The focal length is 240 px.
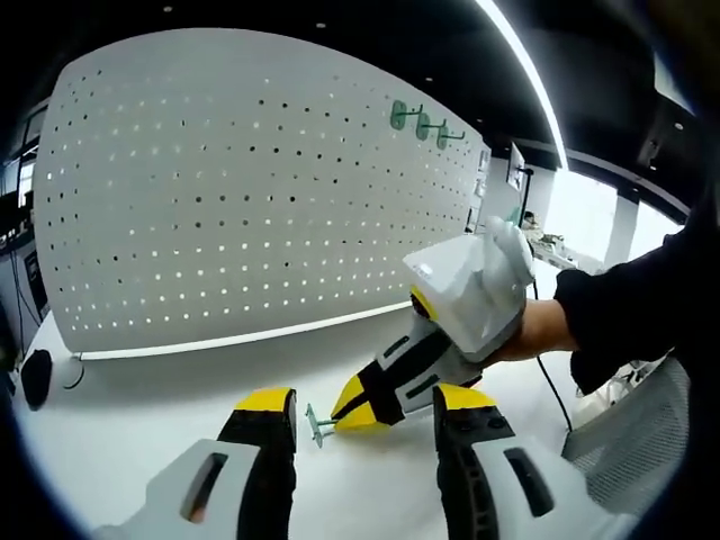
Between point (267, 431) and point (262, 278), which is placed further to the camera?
point (262, 278)

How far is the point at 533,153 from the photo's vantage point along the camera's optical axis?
366.5 cm

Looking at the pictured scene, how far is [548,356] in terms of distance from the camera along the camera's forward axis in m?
0.34

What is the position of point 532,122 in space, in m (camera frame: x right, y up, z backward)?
(2.854, 2.597, -2.578)

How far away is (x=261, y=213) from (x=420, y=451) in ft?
0.93

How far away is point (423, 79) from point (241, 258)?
3622 mm

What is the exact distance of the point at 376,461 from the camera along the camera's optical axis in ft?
0.53

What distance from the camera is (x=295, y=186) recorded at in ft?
0.78

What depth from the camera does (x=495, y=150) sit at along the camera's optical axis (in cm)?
406.5

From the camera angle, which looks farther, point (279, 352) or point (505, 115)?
point (505, 115)

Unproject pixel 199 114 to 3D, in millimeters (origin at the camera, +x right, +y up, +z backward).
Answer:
(-153, 153, -145)

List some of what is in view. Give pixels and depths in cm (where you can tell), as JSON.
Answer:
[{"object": "white tabletop", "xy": [135, 406]}, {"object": "long strip light", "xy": [521, 51]}, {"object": "dark ceiling", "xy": [370, 45]}, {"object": "cluttered desk", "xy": [551, 253], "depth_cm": 251.1}]

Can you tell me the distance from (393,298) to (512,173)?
6.307ft

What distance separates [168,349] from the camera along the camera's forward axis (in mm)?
214

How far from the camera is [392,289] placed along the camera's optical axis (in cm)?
40.3

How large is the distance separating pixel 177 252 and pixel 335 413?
21.9cm

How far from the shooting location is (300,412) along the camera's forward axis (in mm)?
201
